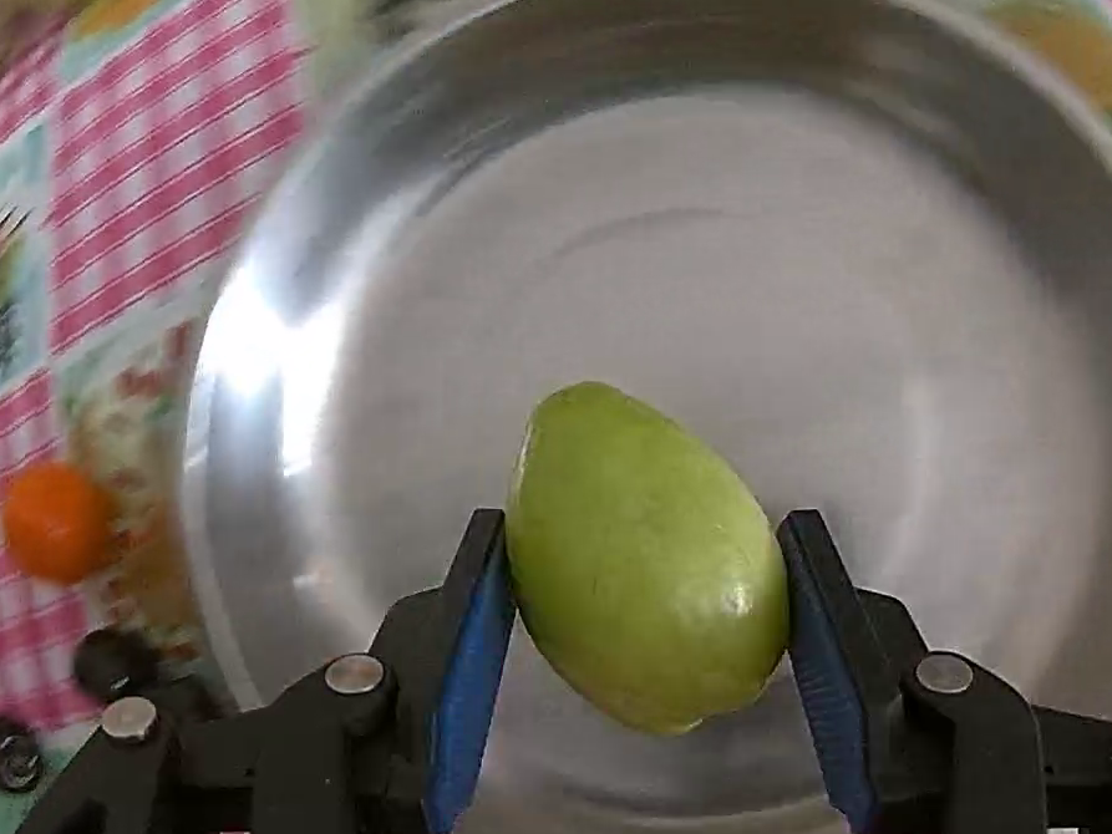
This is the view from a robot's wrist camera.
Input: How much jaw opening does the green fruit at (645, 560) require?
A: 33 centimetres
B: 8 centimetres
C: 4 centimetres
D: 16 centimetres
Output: C
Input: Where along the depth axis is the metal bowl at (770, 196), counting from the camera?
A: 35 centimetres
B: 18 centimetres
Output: B
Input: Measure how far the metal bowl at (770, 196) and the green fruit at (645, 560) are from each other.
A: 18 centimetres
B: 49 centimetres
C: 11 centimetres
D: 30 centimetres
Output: C
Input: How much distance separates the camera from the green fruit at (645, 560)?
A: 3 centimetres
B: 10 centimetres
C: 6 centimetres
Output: B
